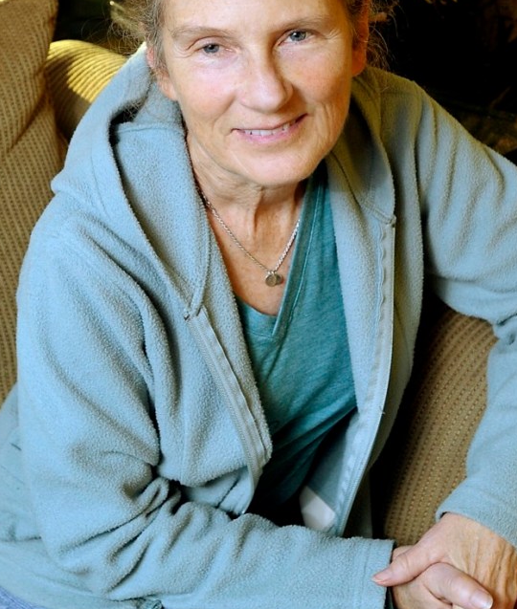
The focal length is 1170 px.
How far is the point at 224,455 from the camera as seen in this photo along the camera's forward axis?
119 centimetres

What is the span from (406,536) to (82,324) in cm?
49

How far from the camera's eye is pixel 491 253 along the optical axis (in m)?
1.29

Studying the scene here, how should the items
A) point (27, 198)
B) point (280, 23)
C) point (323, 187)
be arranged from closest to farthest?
1. point (280, 23)
2. point (323, 187)
3. point (27, 198)

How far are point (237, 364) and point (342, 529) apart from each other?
0.86 ft

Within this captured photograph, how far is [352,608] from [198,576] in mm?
150

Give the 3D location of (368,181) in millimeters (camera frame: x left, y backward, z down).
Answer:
(-117, -1244, -132)

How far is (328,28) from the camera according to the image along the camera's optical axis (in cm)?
105

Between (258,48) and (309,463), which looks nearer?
(258,48)

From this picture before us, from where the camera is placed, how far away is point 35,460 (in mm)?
1120

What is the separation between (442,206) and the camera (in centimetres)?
128

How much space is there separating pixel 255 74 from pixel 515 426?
474 mm

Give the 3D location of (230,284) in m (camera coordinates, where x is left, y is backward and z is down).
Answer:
(0.03, -1.16, -0.02)

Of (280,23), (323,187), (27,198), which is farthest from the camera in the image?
(27,198)

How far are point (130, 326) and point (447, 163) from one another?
1.35 feet

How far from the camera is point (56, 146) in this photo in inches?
59.8

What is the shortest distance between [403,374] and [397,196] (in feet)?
0.64

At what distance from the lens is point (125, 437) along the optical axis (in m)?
1.12

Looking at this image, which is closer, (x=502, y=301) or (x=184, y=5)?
(x=184, y=5)

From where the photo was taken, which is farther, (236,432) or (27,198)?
(27,198)

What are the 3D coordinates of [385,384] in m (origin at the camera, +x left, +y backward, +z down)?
(-0.13, -1.23, 0.08)

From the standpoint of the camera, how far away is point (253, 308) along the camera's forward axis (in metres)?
1.21

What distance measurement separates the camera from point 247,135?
1.07 metres
